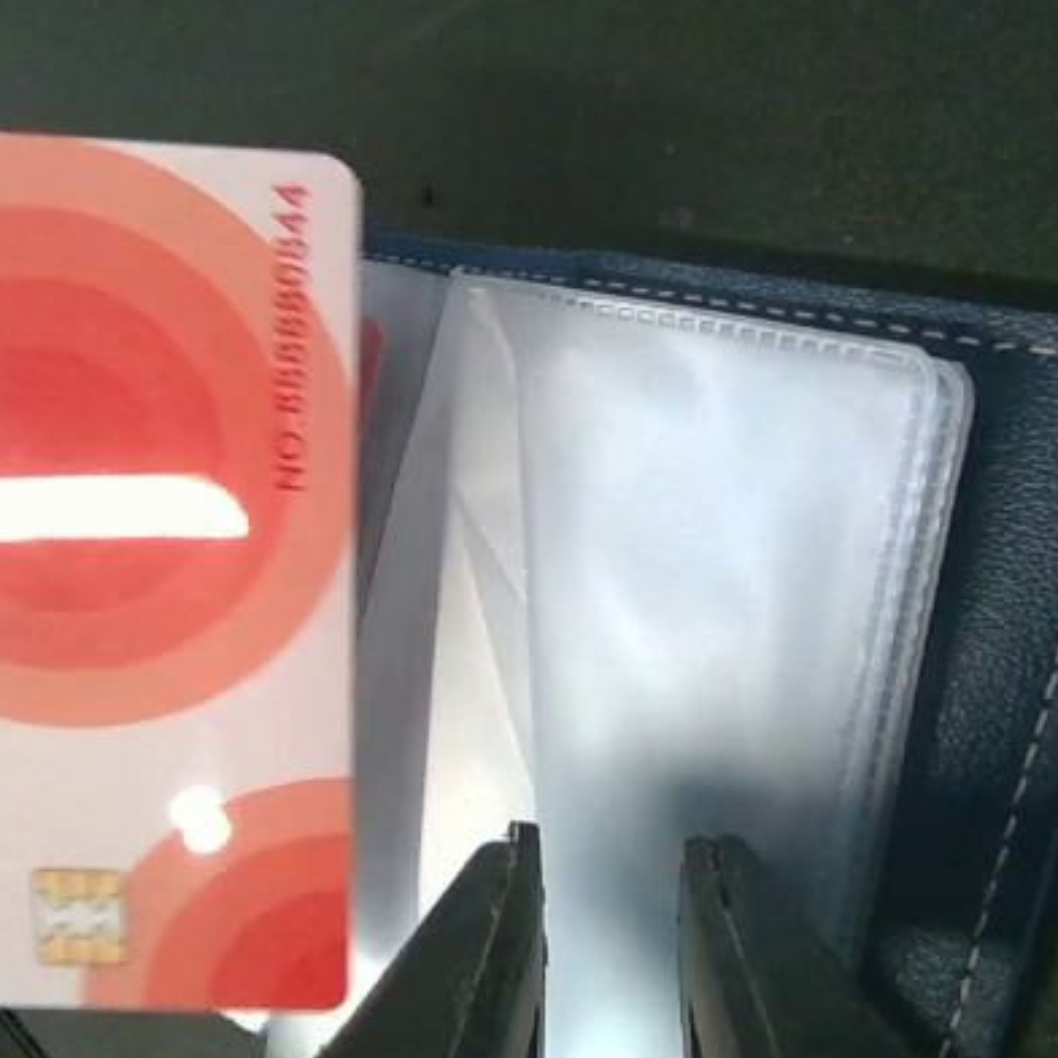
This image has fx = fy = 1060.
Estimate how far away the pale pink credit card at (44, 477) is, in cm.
10.3
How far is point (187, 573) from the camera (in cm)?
9.8
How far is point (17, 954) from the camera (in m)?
0.105
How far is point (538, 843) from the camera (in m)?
0.094
